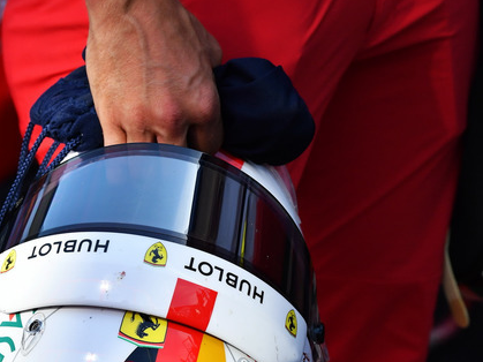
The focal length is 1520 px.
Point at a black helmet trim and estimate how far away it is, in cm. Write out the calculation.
Pixel: (171, 211)
Endpoints: (35, 181), (304, 243)
Apparent span = √((304 - 35)² + (243 - 181)²) = 276 px
Actual span ≈ 19.0 cm
Distance from the camera = focal length · actual span / apparent span = 1520 · 19.0 / 276 = 104.6 cm
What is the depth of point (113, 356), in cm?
99.7
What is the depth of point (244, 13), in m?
1.087
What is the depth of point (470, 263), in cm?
135.7
